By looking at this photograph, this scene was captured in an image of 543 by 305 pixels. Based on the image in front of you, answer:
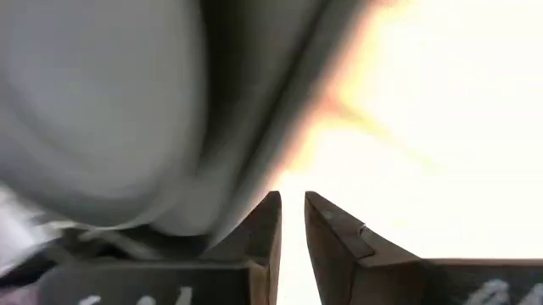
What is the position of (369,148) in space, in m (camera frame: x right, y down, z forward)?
(0.047, -0.003, 0.129)

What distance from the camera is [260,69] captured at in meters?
0.11

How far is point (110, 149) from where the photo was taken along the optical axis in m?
0.15

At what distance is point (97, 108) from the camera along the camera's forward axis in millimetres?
137

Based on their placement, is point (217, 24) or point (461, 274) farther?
point (217, 24)

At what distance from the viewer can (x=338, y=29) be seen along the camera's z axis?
9.6 centimetres

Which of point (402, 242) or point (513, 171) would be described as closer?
point (513, 171)

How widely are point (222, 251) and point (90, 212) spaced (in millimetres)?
136

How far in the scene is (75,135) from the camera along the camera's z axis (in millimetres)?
147

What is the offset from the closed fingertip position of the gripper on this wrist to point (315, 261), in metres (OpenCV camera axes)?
(0.004, 0.016, -0.021)

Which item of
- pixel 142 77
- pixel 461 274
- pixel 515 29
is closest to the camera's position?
pixel 461 274

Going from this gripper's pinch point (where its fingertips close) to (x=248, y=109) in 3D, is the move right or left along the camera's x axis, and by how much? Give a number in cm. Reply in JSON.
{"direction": "left", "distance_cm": 2.0}

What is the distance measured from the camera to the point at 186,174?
14.3 cm

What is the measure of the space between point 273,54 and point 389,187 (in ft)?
0.27

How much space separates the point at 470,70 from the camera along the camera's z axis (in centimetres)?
10.3

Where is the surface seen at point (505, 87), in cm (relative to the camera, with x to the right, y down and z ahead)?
(8.8, -2.5, 10.2)

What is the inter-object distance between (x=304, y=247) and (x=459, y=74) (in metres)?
0.12

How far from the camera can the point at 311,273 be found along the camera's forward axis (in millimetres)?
172

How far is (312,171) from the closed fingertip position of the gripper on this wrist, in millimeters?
32

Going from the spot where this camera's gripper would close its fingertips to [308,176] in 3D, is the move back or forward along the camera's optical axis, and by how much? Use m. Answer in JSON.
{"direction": "forward", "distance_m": 0.029}

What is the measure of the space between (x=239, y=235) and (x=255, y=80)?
0.224 ft

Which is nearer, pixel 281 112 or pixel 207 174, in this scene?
pixel 281 112

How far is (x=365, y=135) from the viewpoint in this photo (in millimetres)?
127

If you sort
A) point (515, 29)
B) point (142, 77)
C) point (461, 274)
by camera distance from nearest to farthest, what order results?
point (461, 274) → point (515, 29) → point (142, 77)

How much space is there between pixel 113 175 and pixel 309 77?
0.12 metres

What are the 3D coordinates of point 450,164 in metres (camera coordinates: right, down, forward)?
(0.079, 0.004, 0.119)
